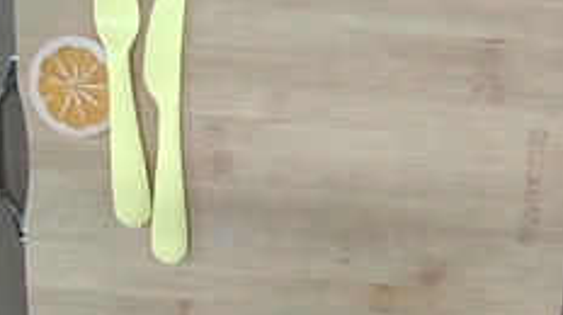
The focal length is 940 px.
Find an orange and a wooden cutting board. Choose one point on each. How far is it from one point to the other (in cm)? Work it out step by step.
Orange: at (66, 78), depth ≈ 53.3 cm
Wooden cutting board: at (384, 115), depth ≈ 54.4 cm
Difference across the image ≈ 18.1 cm
Depth difference = 54.4 − 53.3 = 1.1 cm
Distance = √(difference across the image² + depth difference²) = √(18.1² + 1.1²) = 18.1 cm
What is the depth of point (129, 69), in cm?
53.0
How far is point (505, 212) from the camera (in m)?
0.559
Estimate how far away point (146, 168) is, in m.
0.547
